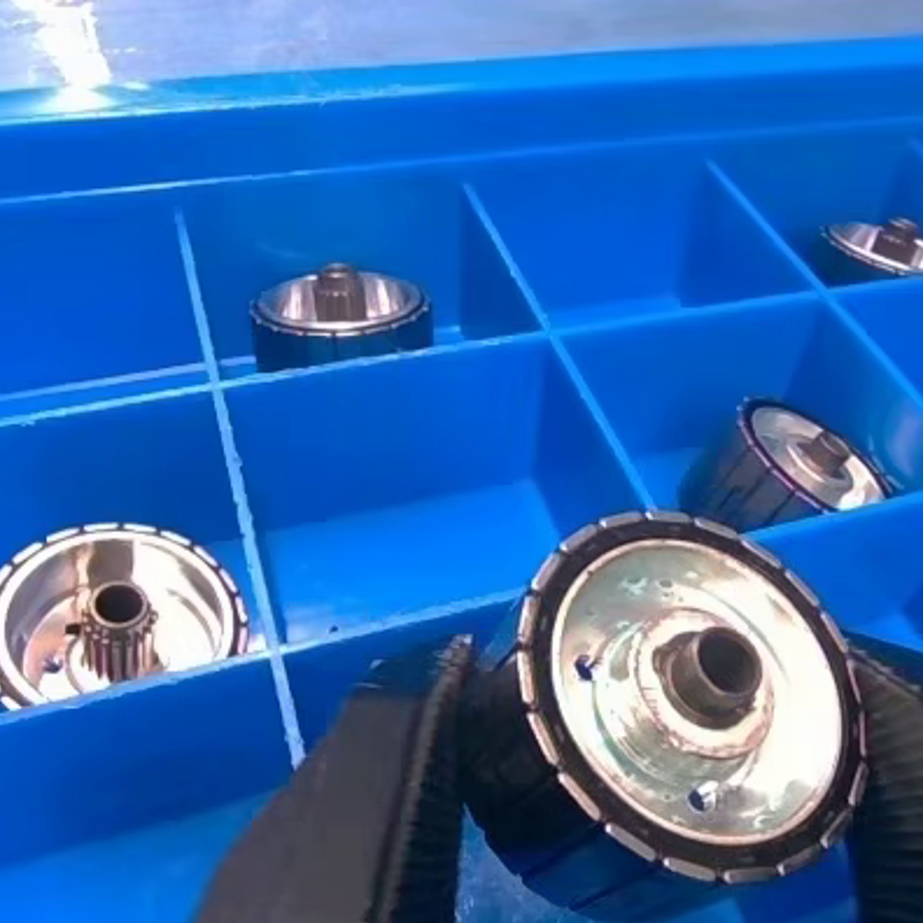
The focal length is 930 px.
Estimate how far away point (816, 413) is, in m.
0.178
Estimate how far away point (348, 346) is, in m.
0.164
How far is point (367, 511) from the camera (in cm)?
17.0
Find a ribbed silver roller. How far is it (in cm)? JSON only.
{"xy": [667, 735], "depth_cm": 8.1}
